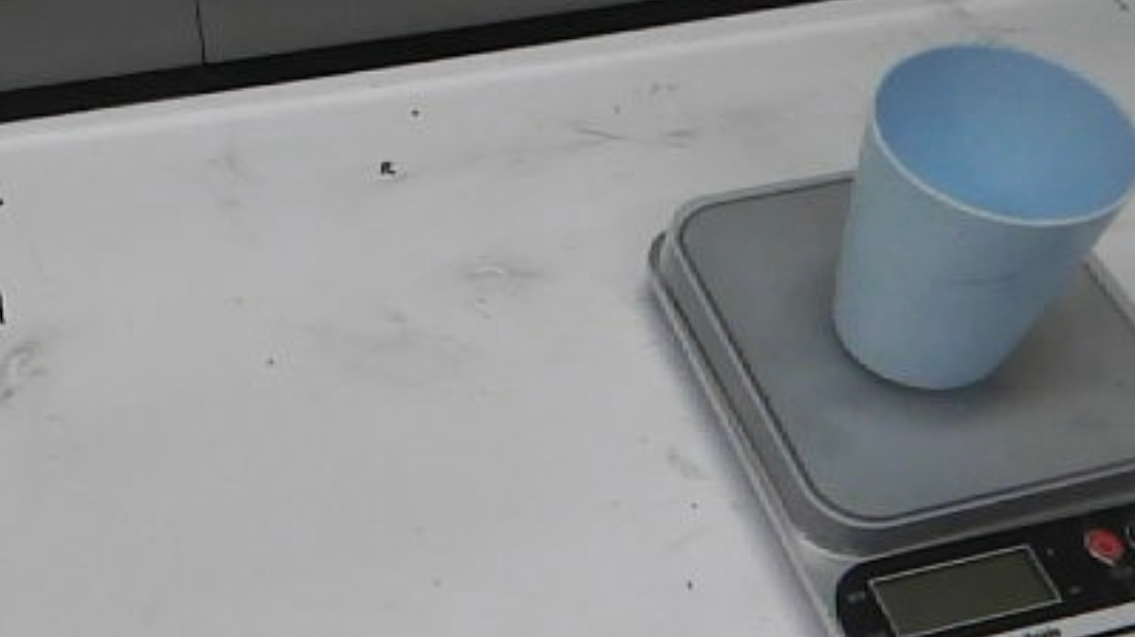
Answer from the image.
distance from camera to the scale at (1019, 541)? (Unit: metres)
About 0.427 m
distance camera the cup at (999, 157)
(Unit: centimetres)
About 42.6 cm
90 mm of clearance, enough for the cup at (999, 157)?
Yes
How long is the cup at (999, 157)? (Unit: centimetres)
About 10.0 cm
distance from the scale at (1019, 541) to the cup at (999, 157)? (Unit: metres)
About 0.117 m
